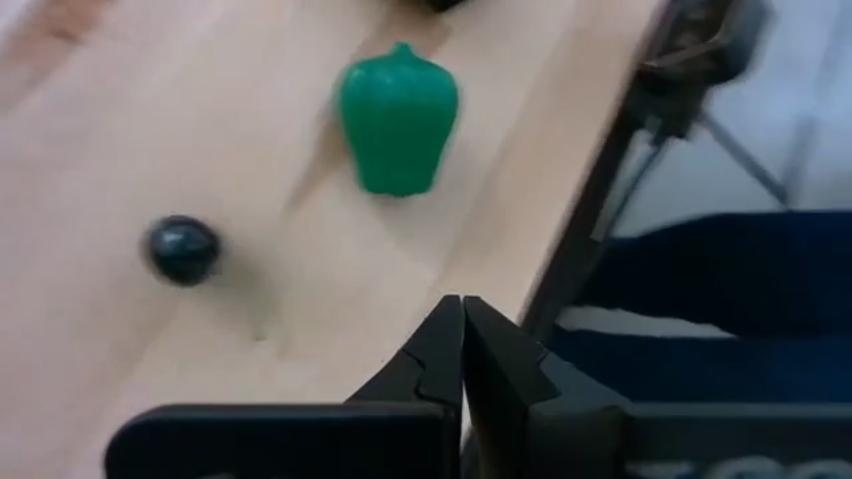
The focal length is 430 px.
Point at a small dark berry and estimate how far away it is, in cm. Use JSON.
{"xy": [180, 249], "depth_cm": 14.3}
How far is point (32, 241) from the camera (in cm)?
14.5
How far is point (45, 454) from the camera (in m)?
0.147
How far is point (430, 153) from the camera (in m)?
0.162
